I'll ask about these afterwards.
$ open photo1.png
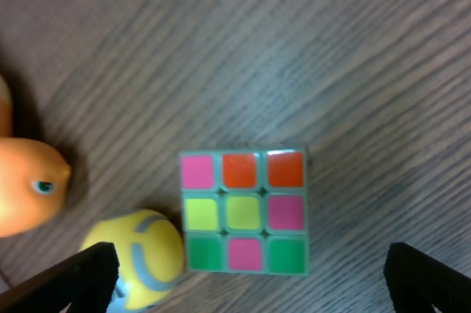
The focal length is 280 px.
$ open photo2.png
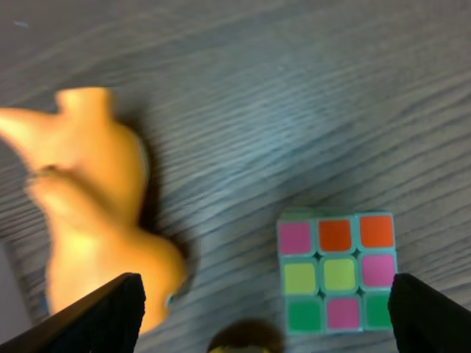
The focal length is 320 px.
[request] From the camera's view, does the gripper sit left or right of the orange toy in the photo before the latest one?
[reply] right
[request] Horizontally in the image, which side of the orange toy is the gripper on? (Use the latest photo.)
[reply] right
